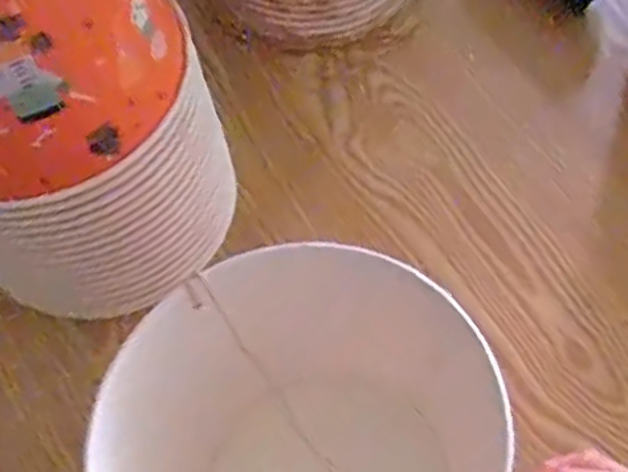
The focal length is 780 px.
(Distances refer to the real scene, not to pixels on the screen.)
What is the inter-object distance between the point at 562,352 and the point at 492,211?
105 millimetres

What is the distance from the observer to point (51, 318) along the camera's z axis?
1.620ft

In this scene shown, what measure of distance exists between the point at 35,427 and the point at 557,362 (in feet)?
0.974

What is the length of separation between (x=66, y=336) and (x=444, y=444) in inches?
9.19

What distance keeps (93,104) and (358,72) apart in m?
0.250

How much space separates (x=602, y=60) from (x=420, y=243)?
205 millimetres

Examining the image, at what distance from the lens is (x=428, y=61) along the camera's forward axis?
569 millimetres

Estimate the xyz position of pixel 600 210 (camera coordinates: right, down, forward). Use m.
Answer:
(0.188, -0.017, 0.495)

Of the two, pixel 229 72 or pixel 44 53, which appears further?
pixel 229 72

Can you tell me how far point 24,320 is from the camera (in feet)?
1.619

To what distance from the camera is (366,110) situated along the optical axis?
548 millimetres

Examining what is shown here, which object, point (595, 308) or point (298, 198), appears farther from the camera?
point (298, 198)

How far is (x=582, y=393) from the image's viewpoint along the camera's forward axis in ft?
1.430

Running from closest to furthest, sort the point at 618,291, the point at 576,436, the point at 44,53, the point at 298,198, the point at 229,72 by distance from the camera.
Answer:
the point at 44,53 < the point at 576,436 < the point at 618,291 < the point at 298,198 < the point at 229,72

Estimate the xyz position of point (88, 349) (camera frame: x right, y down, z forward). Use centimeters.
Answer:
(-13.2, 6.7, 48.5)

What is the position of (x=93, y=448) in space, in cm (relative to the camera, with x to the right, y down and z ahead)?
(-8.2, 8.1, 30.8)

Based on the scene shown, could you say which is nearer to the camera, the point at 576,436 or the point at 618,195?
the point at 576,436

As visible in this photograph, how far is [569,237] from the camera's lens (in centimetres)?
48.8

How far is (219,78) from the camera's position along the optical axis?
1.875 feet

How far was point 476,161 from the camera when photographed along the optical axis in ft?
1.721

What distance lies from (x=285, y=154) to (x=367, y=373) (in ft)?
0.585

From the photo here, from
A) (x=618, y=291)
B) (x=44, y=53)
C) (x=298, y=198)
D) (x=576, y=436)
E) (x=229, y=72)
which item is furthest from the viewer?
(x=229, y=72)

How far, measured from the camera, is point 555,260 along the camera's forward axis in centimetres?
48.2
